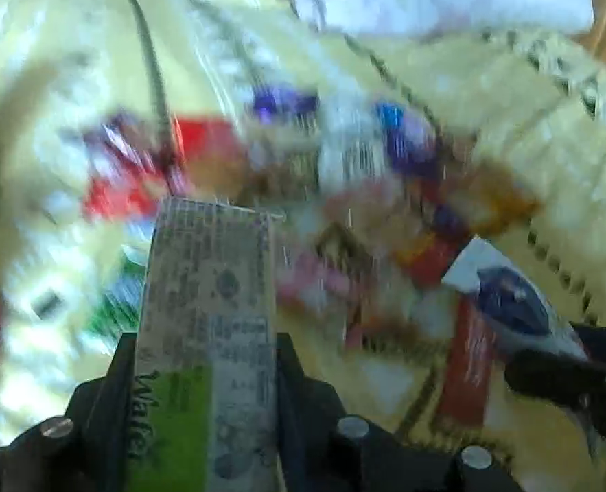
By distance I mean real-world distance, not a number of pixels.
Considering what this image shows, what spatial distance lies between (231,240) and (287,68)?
0.461 meters

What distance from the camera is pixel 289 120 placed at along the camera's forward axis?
0.418m

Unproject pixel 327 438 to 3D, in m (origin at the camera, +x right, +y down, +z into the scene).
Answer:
(0.006, 0.038, 0.079)

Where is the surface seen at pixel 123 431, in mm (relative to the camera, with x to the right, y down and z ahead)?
(-36, 40, 77)

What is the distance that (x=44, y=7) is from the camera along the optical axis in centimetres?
58.7

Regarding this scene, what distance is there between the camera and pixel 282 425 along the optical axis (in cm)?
8.9

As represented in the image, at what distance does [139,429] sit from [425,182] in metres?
0.311

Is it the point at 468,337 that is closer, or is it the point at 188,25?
the point at 468,337

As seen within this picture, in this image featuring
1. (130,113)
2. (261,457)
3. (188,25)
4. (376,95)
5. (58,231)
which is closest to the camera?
(261,457)

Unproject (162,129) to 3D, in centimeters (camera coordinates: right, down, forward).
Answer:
(-12.9, -11.1, 36.9)

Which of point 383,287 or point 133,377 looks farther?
point 383,287

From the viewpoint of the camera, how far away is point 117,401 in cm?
7.9

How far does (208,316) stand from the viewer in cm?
10.6

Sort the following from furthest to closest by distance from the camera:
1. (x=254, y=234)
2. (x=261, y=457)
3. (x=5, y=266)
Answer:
(x=5, y=266) → (x=254, y=234) → (x=261, y=457)

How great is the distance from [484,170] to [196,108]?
0.305 m

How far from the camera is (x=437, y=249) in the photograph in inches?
11.80

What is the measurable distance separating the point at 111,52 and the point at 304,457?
55.6 centimetres

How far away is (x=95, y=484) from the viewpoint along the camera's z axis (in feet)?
0.196

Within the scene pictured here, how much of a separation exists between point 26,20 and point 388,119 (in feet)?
2.054

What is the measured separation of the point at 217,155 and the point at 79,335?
17.5 centimetres

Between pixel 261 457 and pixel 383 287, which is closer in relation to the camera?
pixel 261 457

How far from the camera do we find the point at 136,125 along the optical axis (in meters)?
0.335

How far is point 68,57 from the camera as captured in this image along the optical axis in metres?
0.446
